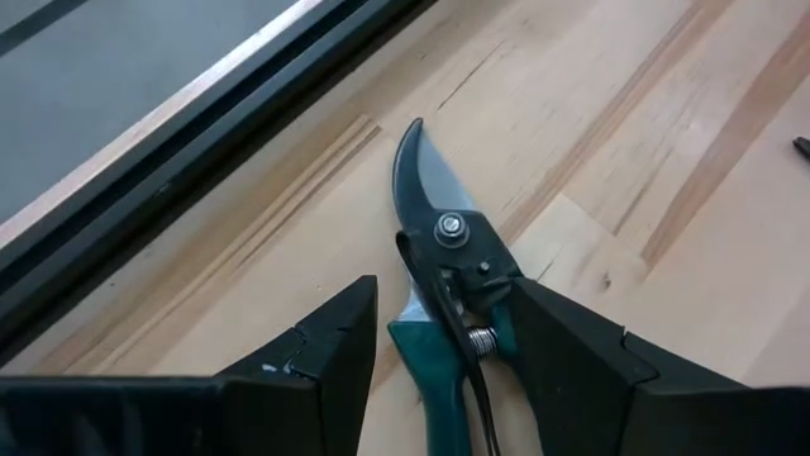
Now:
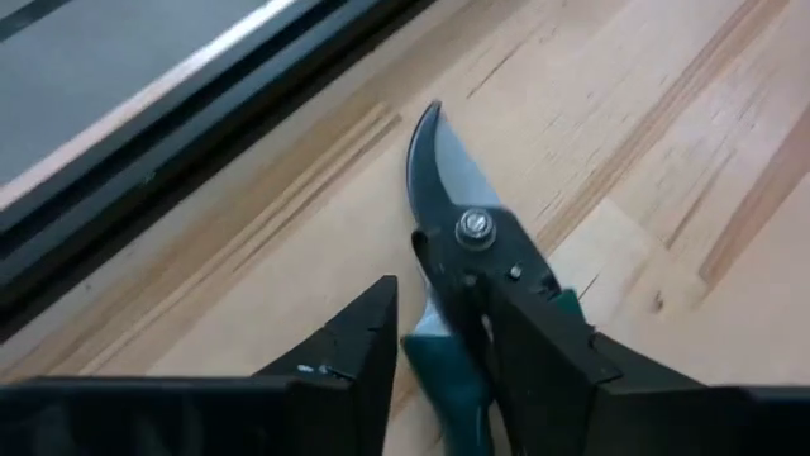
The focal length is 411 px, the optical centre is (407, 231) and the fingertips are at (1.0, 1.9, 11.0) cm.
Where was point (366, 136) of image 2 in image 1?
[352, 143]
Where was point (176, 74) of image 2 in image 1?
[182, 98]
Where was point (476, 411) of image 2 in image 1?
[451, 382]
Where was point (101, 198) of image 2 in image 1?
[120, 209]
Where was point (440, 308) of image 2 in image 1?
[421, 298]
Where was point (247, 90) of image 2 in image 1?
[246, 109]
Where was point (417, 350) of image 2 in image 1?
[400, 332]
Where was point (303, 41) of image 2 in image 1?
[295, 63]
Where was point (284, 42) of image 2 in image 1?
[278, 65]
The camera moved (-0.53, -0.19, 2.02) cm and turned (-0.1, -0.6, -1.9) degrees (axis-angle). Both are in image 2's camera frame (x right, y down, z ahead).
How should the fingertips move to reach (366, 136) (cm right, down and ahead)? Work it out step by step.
Match in image 1: (352, 143)
Lens distortion: small
Without the rotation = (352, 143) rotated by (0.1, 0.6, 1.9) degrees = (359, 141)
Disparity in x = 359 - 366 = -7 px, too small to triangulate
Depth by eye ~ 14.0 cm
Right of the camera = (x - centre x) * depth / focal length = (366 - 407) * 14.0 / 411 = -1.4 cm
Down from the camera = (y - centre y) * depth / focal length = (136 - 231) * 14.0 / 411 = -3.2 cm
Offset = (right, down, depth) - fingertips = (-1.4, -3.2, 14.0) - (1.0, 1.9, 11.0) = (-2.4, -5.1, 3.0) cm
If I closed now, would that point be between the fingertips? no
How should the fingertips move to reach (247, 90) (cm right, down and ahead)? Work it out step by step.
Match in image 1: (246, 109)
Lens distortion: small
Without the rotation = (246, 109) rotated by (0.1, 0.6, 1.9) degrees = (255, 104)
Disparity in y = 104 - 90 = 14 px
Pixels from centre = 104 - 231 = -127 px
Depth = (focal length * move down - pixels from centre * move ahead) / disparity = (411 * (-0.19) - (-127) * 2.02) / 14 = (-78.09 - (-256.54)) / 14 = 178.45 / 14 = 12.7 cm
Right of the camera = (x - centre x) * depth / focal length = (247 - 407) * 12.7 / 411 = -4.9 cm
Down from the camera = (y - centre y) * depth / focal length = (90 - 231) * 12.7 / 411 = -4.4 cm
Offset = (right, down, depth) - fingertips = (-4.9, -4.4, 12.7) - (1.0, 1.9, 11.0) = (-5.9, -6.3, 1.7) cm
If I closed now, would that point be between the fingertips? no
